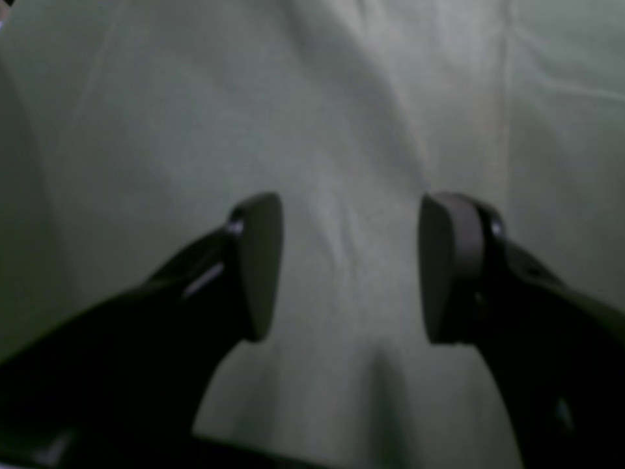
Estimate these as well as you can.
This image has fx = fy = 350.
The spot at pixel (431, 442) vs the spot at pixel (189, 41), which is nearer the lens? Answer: the spot at pixel (431, 442)
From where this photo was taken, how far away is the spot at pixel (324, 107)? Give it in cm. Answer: 21.1cm
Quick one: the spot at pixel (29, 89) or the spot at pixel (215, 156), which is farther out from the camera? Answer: the spot at pixel (29, 89)
